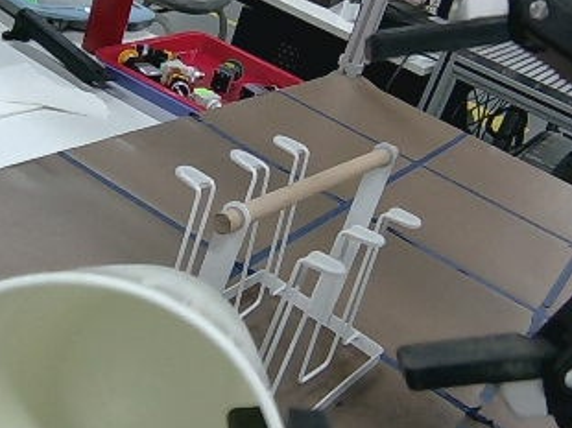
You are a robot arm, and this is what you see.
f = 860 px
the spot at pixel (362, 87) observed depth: 1.4 metres
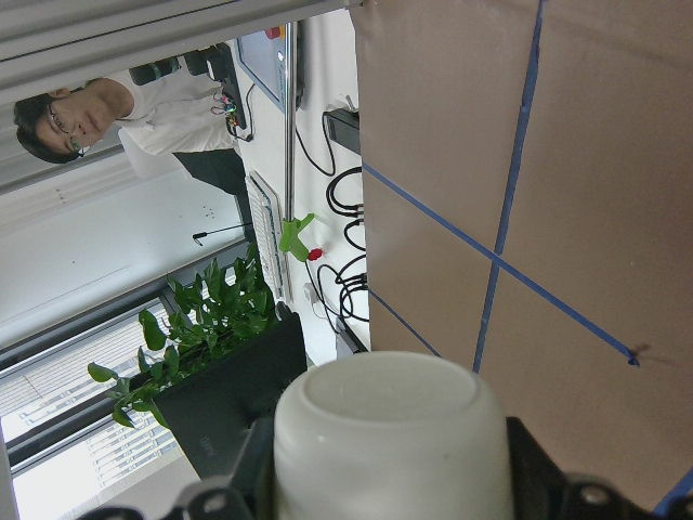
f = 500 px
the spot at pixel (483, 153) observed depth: 0.5 metres
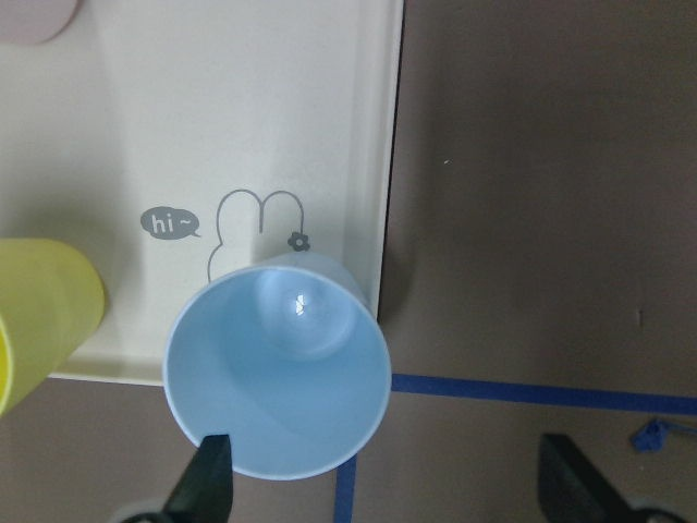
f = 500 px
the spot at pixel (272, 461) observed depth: 0.2 metres
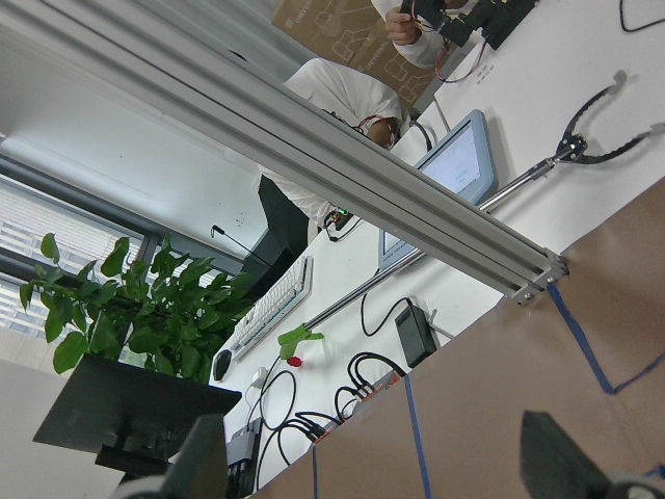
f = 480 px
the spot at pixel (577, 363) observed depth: 0.5 metres
